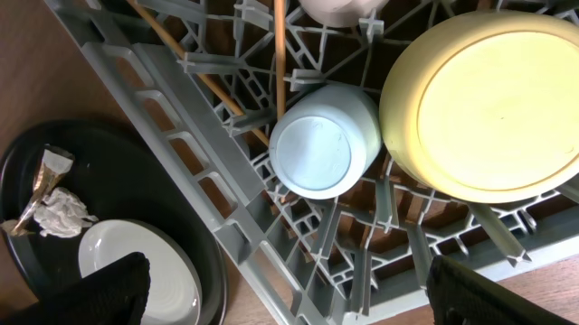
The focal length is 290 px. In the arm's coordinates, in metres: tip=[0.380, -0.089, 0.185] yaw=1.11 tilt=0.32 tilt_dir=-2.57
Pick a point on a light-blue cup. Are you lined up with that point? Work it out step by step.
Light-blue cup: pixel (321, 149)
Spot straight below the gripper: (326, 184)
Error right in the image ≈ -0.004 m
Error up in the image ≈ 0.021 m
Image right, in the arm's axes = (cos(yaw), sin(yaw)) = (cos(1.11), sin(1.11)) = (0.445, 0.896)
Image up, in the arm's axes = (-sin(yaw), cos(yaw)) = (-0.896, 0.445)
Move = error right · image right + error up · image up = -0.004 · (0.445, 0.896) + 0.021 · (-0.896, 0.445) = (-0.021, 0.006) m
New position = tip + move = (0.380, -0.089) + (-0.021, 0.006) = (0.359, -0.083) m
Length of the move = √((-0.021)² + 0.006²) = 0.022 m
Lined up (within 0.02 m)? 0.022 ≥ 0.02, so no
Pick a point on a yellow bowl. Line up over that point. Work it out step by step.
Yellow bowl: pixel (489, 100)
Spot straight below the gripper: (326, 184)
Error right in the image ≈ 0.080 m
Error up in the image ≈ 0.050 m
Image right, in the arm's axes = (cos(yaw), sin(yaw)) = (cos(1.11), sin(1.11)) = (0.445, 0.896)
Image up, in the arm's axes = (-sin(yaw), cos(yaw)) = (-0.896, 0.445)
Move = error right · image right + error up · image up = 0.080 · (0.445, 0.896) + 0.050 · (-0.896, 0.445) = (-0.009, 0.094) m
New position = tip + move = (0.380, -0.089) + (-0.009, 0.094) = (0.371, 0.005) m
Length of the move = √((-0.009)² + 0.094²) = 0.094 m
Lined up already (within 0.02 m)? 0.094 ≥ 0.02, so no
